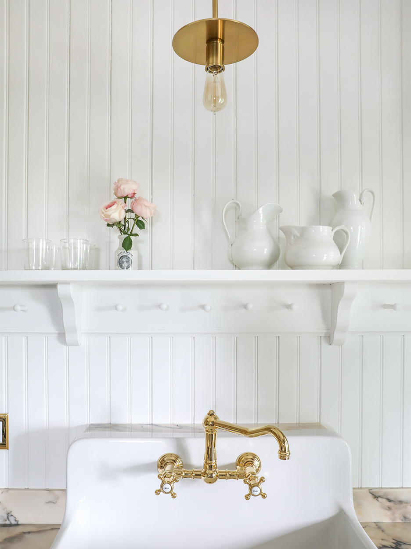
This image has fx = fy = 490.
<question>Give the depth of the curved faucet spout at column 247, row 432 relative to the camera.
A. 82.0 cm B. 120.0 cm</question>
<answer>B</answer>
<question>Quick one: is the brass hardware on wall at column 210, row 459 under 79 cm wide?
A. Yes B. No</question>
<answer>A</answer>
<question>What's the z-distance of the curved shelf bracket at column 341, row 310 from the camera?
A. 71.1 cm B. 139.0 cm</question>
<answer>B</answer>
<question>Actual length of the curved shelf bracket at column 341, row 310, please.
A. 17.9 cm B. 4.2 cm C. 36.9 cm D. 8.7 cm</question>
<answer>A</answer>
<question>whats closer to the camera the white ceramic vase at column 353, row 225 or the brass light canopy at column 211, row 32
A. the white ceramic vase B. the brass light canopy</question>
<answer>B</answer>
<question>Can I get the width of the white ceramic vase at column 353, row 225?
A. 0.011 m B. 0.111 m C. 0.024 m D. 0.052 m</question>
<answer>B</answer>
